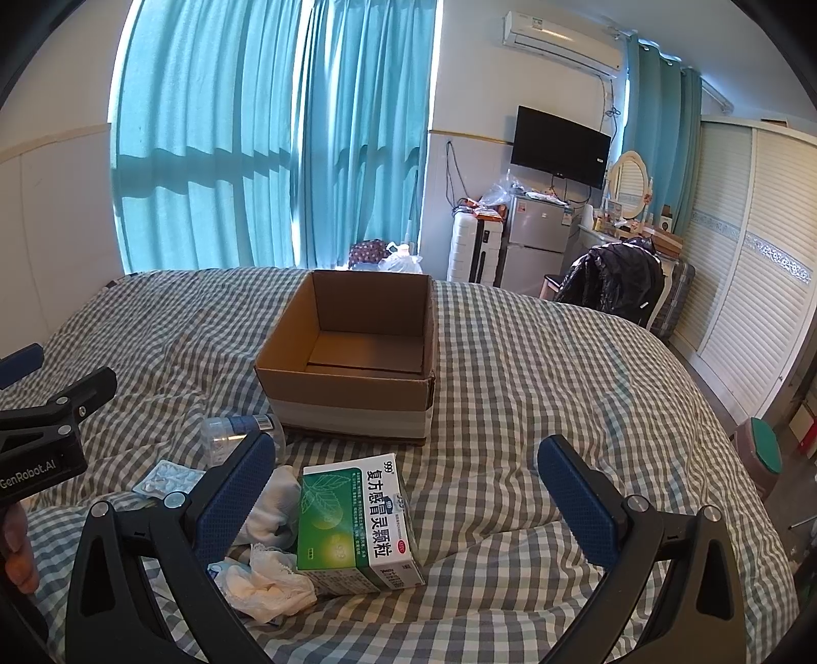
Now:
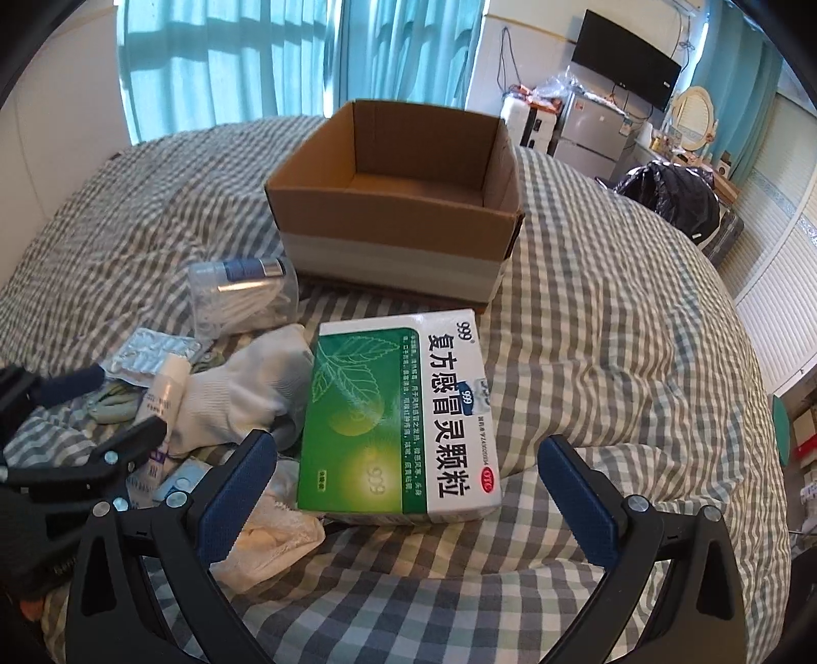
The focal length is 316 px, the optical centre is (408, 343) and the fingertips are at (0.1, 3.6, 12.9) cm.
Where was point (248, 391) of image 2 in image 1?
[259, 510]
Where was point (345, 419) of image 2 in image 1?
[321, 520]
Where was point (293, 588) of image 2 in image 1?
[297, 632]
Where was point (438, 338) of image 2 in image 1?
[372, 472]
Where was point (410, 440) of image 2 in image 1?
[358, 529]
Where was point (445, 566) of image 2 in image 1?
[402, 616]
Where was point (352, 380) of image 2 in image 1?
[324, 500]
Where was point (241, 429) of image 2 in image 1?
[256, 533]
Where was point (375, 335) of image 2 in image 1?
[336, 473]
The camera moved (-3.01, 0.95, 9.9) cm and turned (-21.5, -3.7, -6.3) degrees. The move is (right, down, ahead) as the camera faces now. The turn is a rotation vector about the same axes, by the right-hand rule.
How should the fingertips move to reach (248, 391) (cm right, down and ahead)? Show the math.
In image 1: (259, 510)
Lens distortion: too large to triangulate
Depth ≈ 16.5 cm
Right of the camera ≈ -9.3 cm
Down from the camera ≈ 2.8 cm
From the fingertips = (right, down, depth) − fingertips = (-9.3, 2.8, 16.5) − (0.1, 3.6, 12.9) = (-9.4, -0.8, 3.6) cm
Is that point where the fingertips would close? no
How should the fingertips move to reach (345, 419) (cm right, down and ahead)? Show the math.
In image 1: (321, 520)
Lens distortion: too large to triangulate
Depth ≈ 11.9 cm
Right of the camera = (x − centre x) × depth / focal length = (345 − 408) × 11.9 / 316 = -2.4 cm
Down from the camera = (y − centre y) × depth / focal length = (419 − 343) × 11.9 / 316 = 2.9 cm
From the fingertips = (right, down, depth) − fingertips = (-2.4, 2.9, 11.9) − (0.1, 3.6, 12.9) = (-2.5, -0.7, -1.0) cm
Is that point where the fingertips would close? maybe
